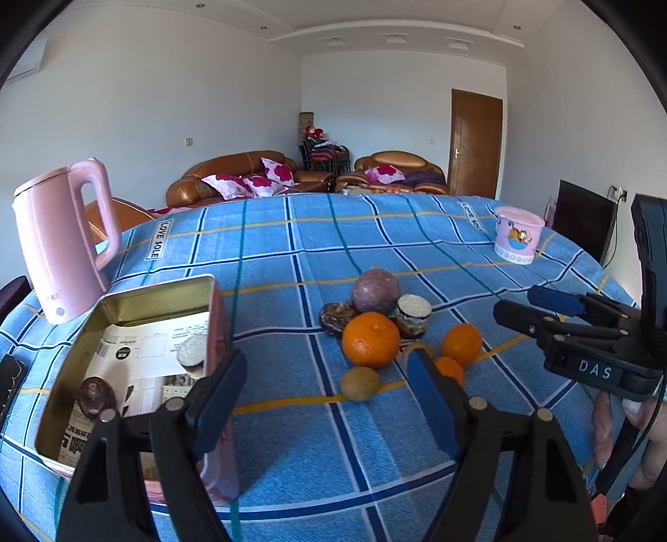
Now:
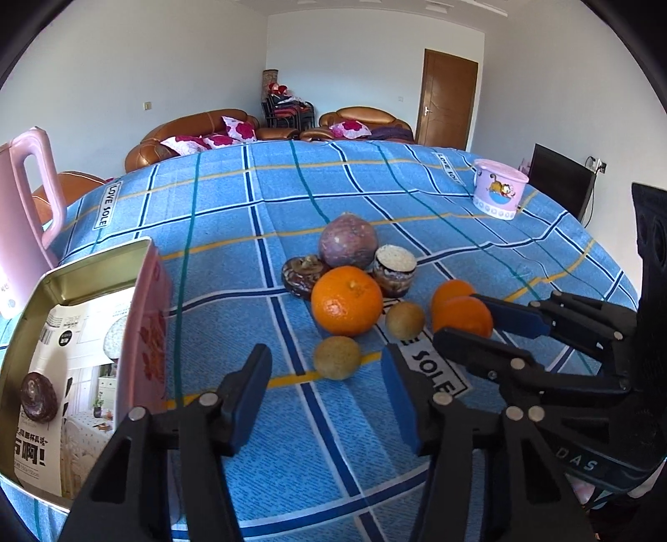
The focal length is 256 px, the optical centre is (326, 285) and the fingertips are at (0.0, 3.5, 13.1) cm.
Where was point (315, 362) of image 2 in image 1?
[342, 386]
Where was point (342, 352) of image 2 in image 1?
[363, 379]
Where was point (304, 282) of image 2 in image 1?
[337, 324]
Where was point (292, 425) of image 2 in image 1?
[319, 433]
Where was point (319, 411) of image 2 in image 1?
[342, 424]
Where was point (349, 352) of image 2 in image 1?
[369, 379]
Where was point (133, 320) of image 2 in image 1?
[209, 342]
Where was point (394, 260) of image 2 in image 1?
[413, 307]
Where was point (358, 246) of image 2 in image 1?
[383, 295]
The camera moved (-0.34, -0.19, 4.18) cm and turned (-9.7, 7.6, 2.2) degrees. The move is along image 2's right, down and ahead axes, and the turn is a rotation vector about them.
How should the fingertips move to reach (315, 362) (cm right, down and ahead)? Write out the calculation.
Same point in image 1: (342, 386)
Lens distortion: too large to triangulate
Estimated depth ≈ 13.8 cm
Right of the camera = (x - centre x) × depth / focal length = (315 - 326) × 13.8 / 256 = -0.6 cm
Down from the camera = (y - centre y) × depth / focal length = (362 - 285) × 13.8 / 256 = 4.2 cm
From the fingertips = (right, down, depth) - fingertips = (-0.6, 4.2, 13.8) - (0.0, 3.5, 13.1) = (-0.6, 0.7, 0.7) cm
If I closed now, would that point be between the fingertips? maybe
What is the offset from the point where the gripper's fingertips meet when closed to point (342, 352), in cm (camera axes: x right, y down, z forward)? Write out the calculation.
Same point in image 1: (363, 379)
Lens distortion: too large to triangulate
Estimated depth ≈ 13.6 cm
Right of the camera = (x - centre x) × depth / focal length = (342 - 326) × 13.6 / 256 = 0.8 cm
Down from the camera = (y - centre y) × depth / focal length = (352 - 285) × 13.6 / 256 = 3.6 cm
From the fingertips = (right, down, depth) - fingertips = (0.8, 3.6, 13.6) - (0.0, 3.5, 13.1) = (0.8, 0.1, 0.5) cm
If I closed now, would that point be between the fingertips? yes
